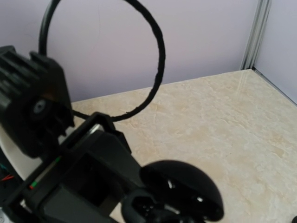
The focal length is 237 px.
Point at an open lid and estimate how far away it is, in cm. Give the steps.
Position in the image: (185, 185)
Edges: (146, 165), (223, 210)
Size in pixels = √((223 - 146)² + (210 - 165)²) = 89 px
Real size ≈ 4.2 cm
Depth = focal length × real size / size in pixels = 237 × 4.2 / 89 = 11.2 cm
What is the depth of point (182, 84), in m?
0.702
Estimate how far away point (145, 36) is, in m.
0.640
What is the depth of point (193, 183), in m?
0.105
